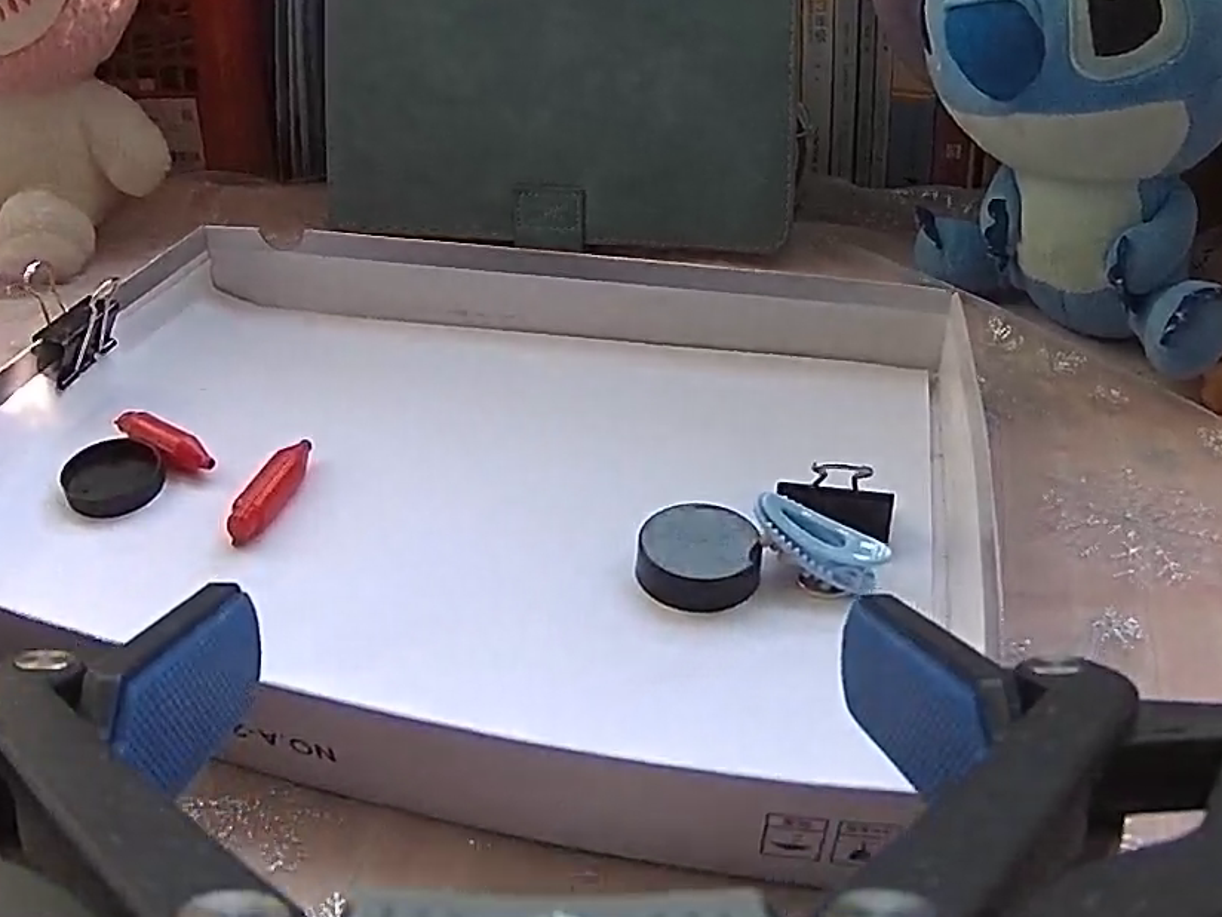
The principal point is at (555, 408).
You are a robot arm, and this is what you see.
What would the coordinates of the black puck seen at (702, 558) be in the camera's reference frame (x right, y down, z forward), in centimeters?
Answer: 3.7, 5.8, 28.3
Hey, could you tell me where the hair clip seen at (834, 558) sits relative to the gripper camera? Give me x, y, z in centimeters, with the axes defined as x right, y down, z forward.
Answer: 7.2, 5.8, 27.8
